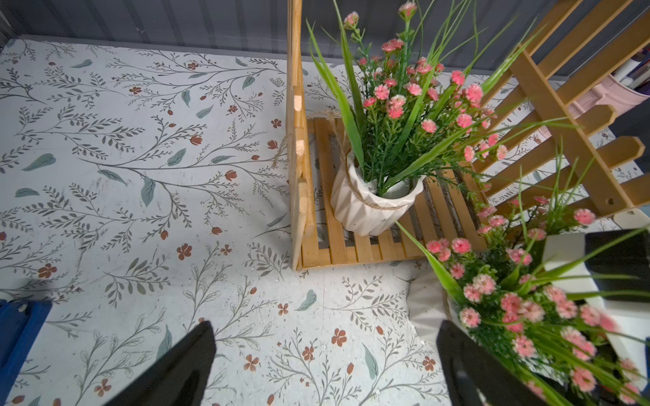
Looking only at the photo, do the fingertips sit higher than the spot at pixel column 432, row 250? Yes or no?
no
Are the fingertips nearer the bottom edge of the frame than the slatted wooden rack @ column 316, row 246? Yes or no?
yes
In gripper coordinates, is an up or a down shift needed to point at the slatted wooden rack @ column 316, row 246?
down
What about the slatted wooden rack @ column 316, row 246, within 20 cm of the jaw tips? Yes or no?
yes
